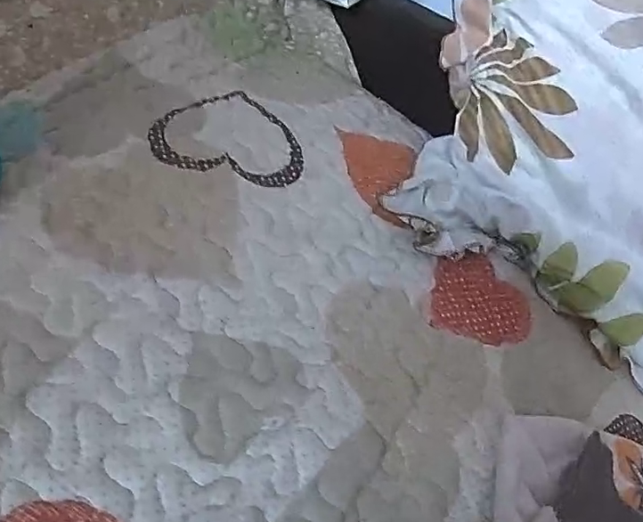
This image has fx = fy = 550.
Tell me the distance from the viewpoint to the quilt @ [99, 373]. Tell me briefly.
Along the camera's viewing axis, the quilt @ [99, 373] is 21.2cm out.
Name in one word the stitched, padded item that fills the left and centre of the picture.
Quilt
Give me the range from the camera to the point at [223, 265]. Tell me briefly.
Measured from the camera, the point at [223, 265] is 28.0cm away.
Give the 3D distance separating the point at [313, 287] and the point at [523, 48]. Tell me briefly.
The estimated distance from the point at [523, 48] to the point at [313, 287] is 26.7cm.
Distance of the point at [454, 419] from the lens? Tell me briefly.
The distance between the lens and the point at [454, 419] is 27.4cm.
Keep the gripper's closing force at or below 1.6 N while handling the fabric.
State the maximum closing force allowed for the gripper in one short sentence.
The maximum closing force allowed is 1.6 N.
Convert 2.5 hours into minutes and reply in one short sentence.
2.5 hours is 150 minutes.
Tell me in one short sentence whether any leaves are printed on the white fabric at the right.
Yes, there are leaves printed on the white fabric.
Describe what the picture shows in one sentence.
A pale quilt printed with heart shapes is spread out, with white floral fabric lying over it on the right.
